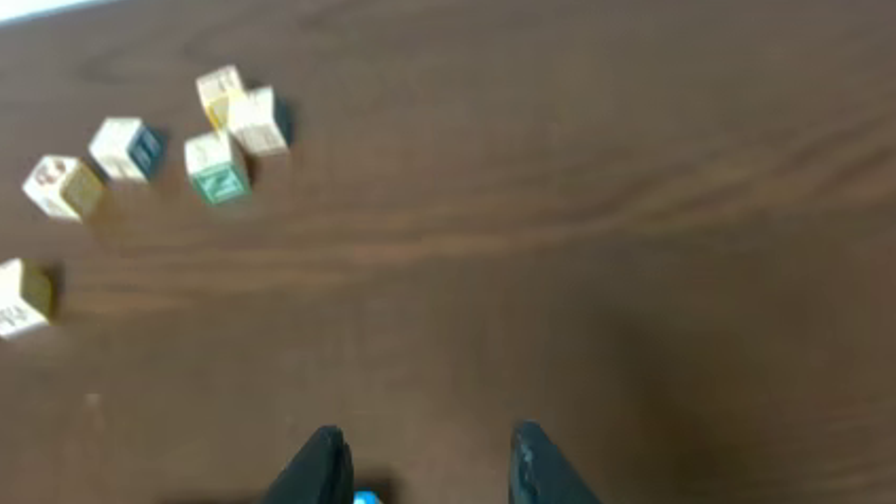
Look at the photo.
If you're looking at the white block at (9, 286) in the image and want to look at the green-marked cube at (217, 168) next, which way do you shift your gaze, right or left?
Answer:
Right.
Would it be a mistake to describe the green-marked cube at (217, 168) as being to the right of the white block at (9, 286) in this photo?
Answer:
No.
